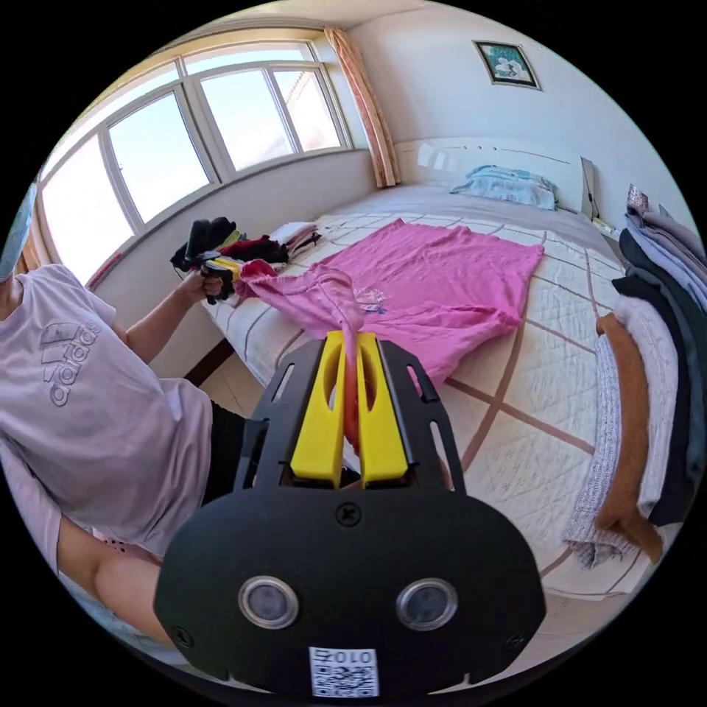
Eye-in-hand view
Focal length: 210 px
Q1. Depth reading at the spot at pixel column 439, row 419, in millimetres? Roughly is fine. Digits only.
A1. 73

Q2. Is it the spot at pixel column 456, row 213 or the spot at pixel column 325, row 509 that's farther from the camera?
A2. spot at pixel column 456, row 213

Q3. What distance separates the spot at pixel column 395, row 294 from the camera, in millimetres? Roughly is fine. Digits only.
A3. 395

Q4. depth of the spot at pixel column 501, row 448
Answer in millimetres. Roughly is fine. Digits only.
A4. 179

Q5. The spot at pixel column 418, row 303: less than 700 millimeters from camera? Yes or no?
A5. Yes.

